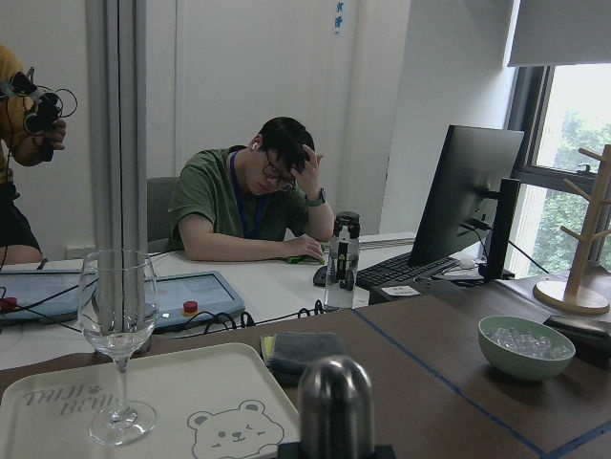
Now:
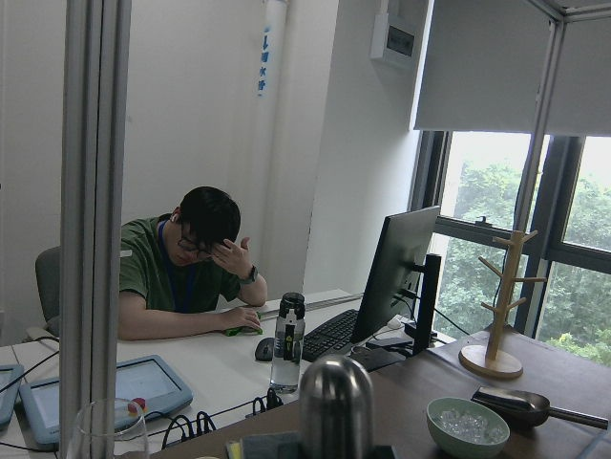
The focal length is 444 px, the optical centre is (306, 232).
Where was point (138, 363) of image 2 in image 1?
[199, 276]
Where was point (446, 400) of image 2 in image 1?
[504, 318]
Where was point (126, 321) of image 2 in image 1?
[192, 242]
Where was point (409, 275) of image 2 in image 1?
[481, 204]
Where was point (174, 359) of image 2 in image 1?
[232, 275]
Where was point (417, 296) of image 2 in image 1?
[490, 227]
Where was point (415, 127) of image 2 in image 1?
[510, 63]
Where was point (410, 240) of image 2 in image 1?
[483, 161]
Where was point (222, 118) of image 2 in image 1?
[300, 61]
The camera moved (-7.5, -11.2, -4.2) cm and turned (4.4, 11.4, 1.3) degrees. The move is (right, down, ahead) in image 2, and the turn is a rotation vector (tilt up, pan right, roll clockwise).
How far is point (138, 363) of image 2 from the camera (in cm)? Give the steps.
Match in image 1: (199, 276)
Lens distortion: small
With the camera's turn undone = (199, 276) rotated by (-4.4, -11.4, -1.3) degrees = (99, 319)
Parallax in y = 319 - 363 = -44 px
Pixels from centre = 319 - 232 = 87 px
Depth = (focal length * move down - pixels from centre * move ahead) / parallax = (444 * (-11.2) - 87 * (-4.2)) / (-44) = (-4972.8 - (-365.4)) / (-44) = -4607.4 / (-44) = 104.7 cm
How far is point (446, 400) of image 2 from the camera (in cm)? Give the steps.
Match in image 1: (504, 318)
Lens distortion: small
With the camera's turn undone = (504, 318) rotated by (-4.4, -11.4, -1.3) degrees = (410, 344)
Parallax in y = 344 - 400 = -56 px
Pixels from centre = 344 - 232 = 112 px
Depth = (focal length * move down - pixels from centre * move ahead) / parallax = (444 * (-11.2) - 112 * (-4.2)) / (-56) = (-4972.8 - (-470.4)) / (-56) = -4502.4 / (-56) = 80.4 cm
